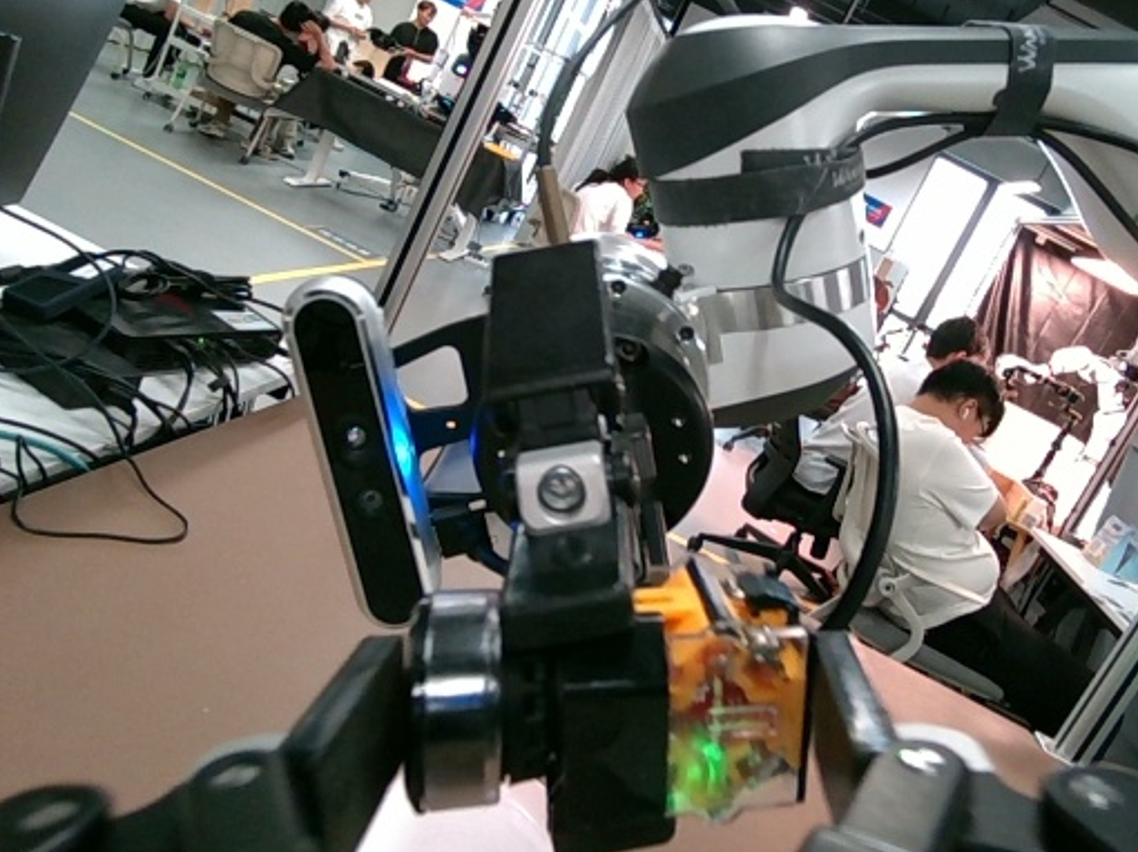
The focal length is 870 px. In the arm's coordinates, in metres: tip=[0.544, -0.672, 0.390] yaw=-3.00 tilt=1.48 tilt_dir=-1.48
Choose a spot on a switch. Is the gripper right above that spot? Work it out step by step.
Switch: at (737, 701)
Spot straight below the gripper: (613, 666)
Offset right in the image: about 0.016 m
Offset up in the image: about -0.022 m
Image right, in the arm's axes = (cos(yaw), sin(yaw)) = (cos(-3.00), sin(-3.00)) = (-0.990, -0.141)
Image up, in the arm's axes = (-sin(yaw), cos(yaw)) = (0.141, -0.990)
Move = offset right * image right + offset up * image up = 0.016 * (-0.990, -0.141) + (-0.022) * (0.141, -0.990) = (-0.019, 0.020) m
New position = tip + move = (0.544, -0.672) + (-0.019, 0.020) = (0.525, -0.652) m
Distance to move = sqrt((-0.019)^2 + 0.020^2) = 0.028 m
Lined up (within 0.02 m)? 0.028 >= 0.02, so no
